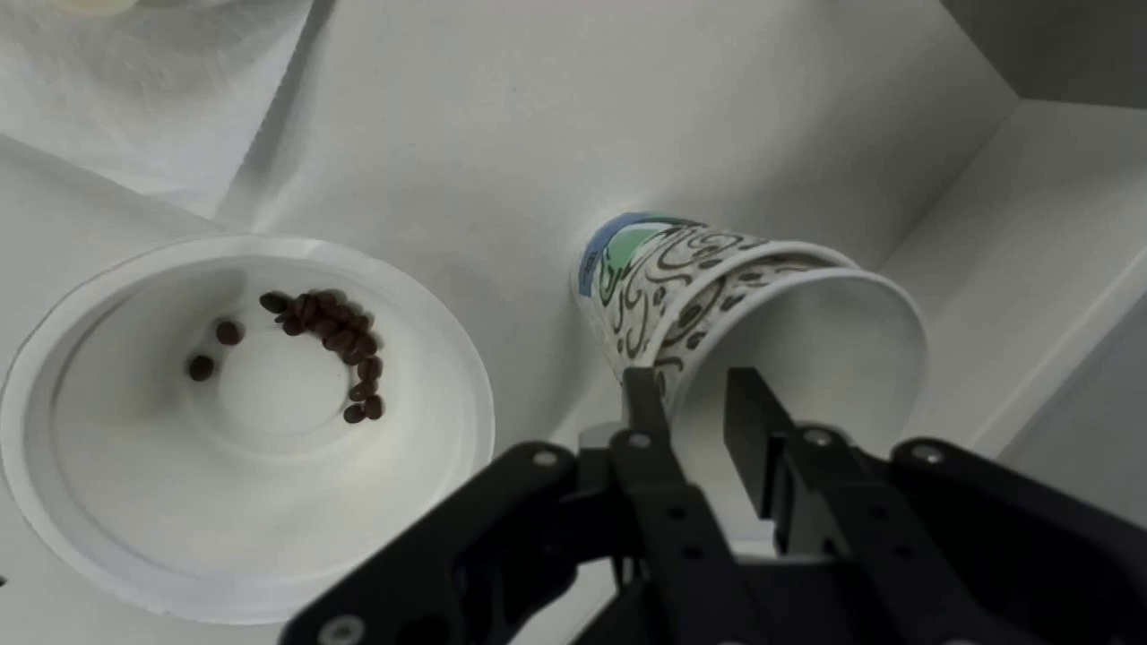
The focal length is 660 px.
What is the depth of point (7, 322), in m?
0.234
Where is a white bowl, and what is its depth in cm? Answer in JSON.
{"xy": [430, 359], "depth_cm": 26.4}
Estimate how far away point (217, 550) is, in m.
0.258
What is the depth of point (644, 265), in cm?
22.6
